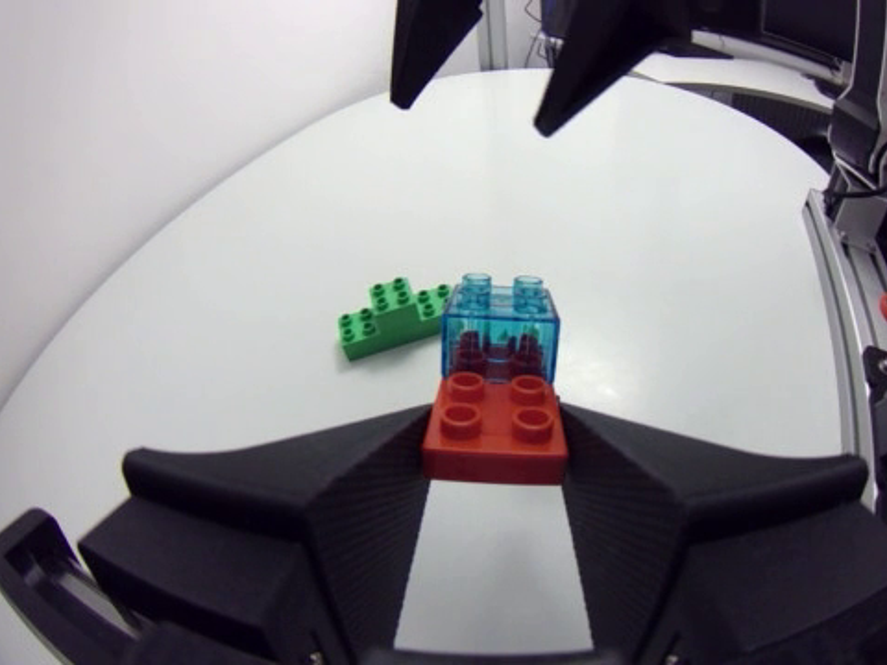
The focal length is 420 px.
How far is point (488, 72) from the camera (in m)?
0.91
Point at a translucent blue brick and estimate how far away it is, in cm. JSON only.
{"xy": [501, 324], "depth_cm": 11.3}
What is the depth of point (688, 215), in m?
0.42
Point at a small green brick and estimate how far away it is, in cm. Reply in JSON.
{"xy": [398, 322], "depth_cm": 30.3}
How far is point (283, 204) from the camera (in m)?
0.51
